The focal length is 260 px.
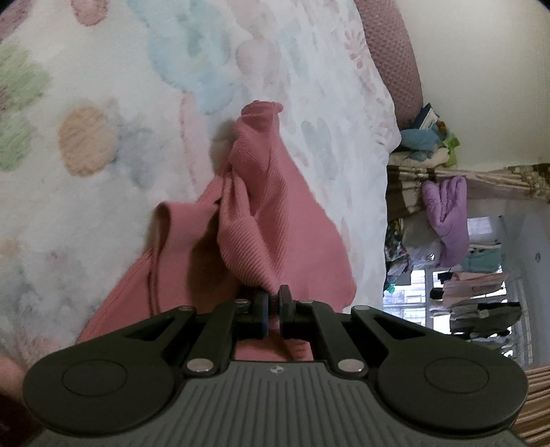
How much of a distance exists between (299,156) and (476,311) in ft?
8.510

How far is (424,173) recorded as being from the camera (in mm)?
1711

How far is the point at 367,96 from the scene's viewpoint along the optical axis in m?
1.363

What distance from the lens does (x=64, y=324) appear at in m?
0.079

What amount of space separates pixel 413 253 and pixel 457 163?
115.5cm

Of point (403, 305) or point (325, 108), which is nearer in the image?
point (325, 108)

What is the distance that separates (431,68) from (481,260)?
1824mm

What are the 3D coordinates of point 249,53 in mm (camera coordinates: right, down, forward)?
(-33, -219, 271)

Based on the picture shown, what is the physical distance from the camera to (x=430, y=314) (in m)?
2.517

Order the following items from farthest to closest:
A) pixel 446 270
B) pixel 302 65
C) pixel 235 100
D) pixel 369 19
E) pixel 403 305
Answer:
pixel 403 305 > pixel 446 270 > pixel 369 19 > pixel 302 65 > pixel 235 100

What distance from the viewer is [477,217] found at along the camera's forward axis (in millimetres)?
1935

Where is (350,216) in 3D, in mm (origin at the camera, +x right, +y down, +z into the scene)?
(192, -27, 639)

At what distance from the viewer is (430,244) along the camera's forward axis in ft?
5.606

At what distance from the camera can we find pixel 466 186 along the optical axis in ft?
4.933

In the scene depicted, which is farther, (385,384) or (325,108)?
(325,108)

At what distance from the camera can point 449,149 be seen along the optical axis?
1.918m

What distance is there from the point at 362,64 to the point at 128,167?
5.482ft

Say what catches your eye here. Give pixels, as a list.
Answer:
- pink garment (268, 213)
- bed (86, 213)
